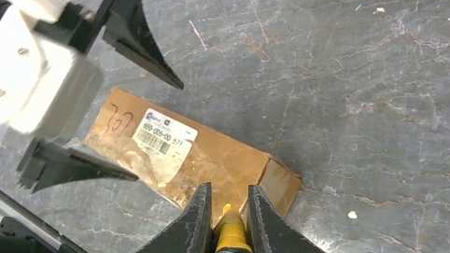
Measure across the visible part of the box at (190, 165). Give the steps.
Real span ≈ 7.3 cm
Edges: (172, 202), (209, 128)
Span in pixels = √((209 − 172)² + (202 − 128)²) = 83 px
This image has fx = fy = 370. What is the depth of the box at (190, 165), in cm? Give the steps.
Distance = focal length × real span ÷ span in pixels = 370 × 7.3 ÷ 83 = 32.5 cm
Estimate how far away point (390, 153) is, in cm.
30.9
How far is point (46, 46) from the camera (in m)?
0.16
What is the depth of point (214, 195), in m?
0.30
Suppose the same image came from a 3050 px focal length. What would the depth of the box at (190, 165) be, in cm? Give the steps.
Distance = focal length × real span ÷ span in pixels = 3050 × 7.3 ÷ 83 = 268.3 cm
